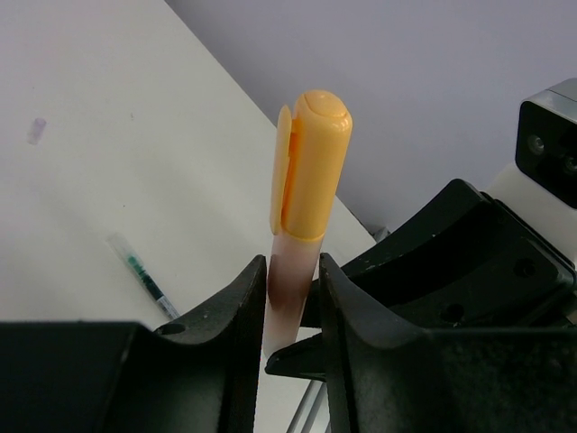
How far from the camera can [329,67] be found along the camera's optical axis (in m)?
0.692

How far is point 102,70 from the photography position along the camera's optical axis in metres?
0.493

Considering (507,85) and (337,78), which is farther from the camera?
(337,78)

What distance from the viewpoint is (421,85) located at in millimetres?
640

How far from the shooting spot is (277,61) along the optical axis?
731 millimetres

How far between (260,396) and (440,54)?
0.603 m

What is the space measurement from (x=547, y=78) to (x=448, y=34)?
172 millimetres

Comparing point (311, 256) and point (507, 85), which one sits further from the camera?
point (507, 85)

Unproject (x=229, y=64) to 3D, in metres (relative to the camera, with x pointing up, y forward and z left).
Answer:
(0.339, 0.776, 0.141)

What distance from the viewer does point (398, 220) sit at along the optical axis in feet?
2.544

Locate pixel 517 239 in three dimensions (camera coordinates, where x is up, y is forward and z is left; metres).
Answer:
(-0.009, 0.156, -0.100)

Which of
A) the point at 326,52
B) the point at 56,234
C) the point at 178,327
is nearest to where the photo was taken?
the point at 178,327

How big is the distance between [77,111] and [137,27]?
0.850ft

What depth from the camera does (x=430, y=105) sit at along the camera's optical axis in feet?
2.130

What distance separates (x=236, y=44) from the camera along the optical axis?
0.751 m

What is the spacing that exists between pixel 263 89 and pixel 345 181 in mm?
270

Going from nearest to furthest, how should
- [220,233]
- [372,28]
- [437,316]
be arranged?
1. [437,316]
2. [220,233]
3. [372,28]

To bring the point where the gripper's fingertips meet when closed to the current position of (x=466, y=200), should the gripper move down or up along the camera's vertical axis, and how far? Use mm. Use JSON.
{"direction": "up", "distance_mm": 27}

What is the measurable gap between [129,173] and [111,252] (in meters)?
0.113

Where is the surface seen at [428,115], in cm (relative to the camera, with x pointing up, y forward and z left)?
(19.1, 65.8, -25.3)

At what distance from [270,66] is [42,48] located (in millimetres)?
413

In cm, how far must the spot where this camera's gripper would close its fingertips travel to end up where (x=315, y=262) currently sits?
2.5

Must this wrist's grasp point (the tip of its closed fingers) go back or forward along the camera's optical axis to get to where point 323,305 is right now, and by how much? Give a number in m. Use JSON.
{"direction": "back", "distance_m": 0.033}

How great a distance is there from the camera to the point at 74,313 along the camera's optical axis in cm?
31.5

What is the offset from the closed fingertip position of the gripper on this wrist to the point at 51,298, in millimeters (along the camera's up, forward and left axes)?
(-52, 161, 213)

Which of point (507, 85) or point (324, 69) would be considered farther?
point (324, 69)

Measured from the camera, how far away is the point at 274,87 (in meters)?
0.757
